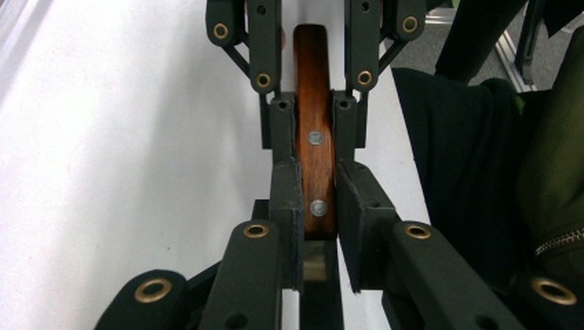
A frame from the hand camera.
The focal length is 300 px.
Edge to edge, the riveted brown wooden handle at pixel (314, 161) spans 1.2 cm.
The distance from the camera to the riveted brown wooden handle at pixel (314, 161) comes out to 9.7 cm.
